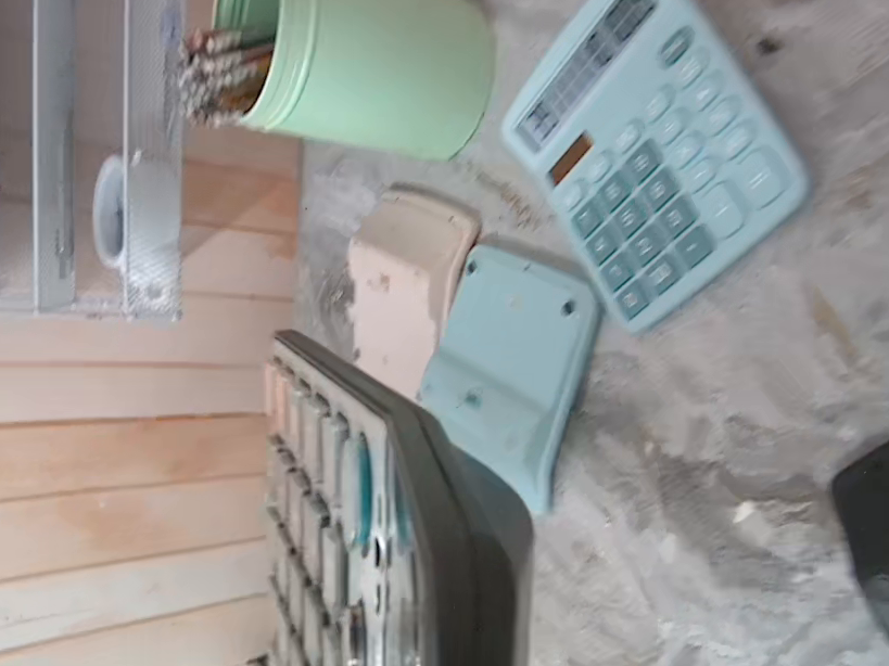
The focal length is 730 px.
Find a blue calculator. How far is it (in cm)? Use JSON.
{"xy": [642, 128], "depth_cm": 37.2}
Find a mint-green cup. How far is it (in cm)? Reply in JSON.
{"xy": [381, 69], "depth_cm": 43.0}
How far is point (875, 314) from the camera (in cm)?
31.5
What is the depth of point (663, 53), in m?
0.356
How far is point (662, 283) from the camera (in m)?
0.381
